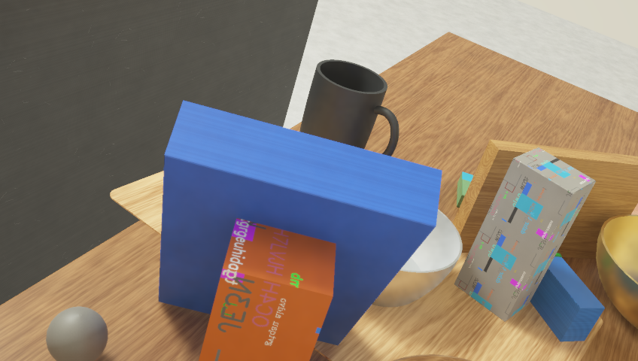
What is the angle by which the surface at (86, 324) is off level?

24 degrees.

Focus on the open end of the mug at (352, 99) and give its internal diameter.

7.8 cm.

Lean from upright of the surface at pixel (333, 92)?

0 degrees.

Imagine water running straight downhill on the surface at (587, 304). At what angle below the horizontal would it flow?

2 degrees.

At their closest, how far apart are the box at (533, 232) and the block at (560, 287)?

0.5 cm.

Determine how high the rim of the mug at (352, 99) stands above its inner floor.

10.6 cm.

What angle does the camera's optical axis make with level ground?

30 degrees.

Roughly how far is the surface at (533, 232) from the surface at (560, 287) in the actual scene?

8.2 cm.

